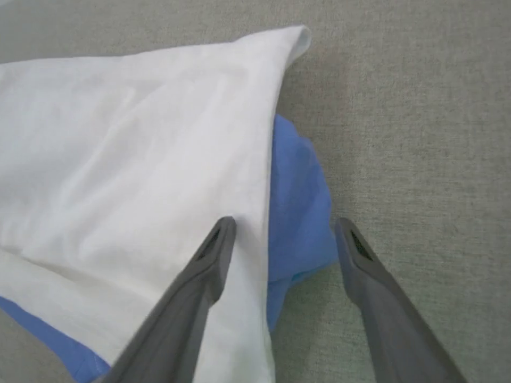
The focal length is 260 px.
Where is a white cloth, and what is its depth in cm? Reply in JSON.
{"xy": [109, 152], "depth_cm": 16.1}
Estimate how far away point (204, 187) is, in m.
0.132
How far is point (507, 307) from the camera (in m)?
0.111
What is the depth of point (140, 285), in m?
0.144
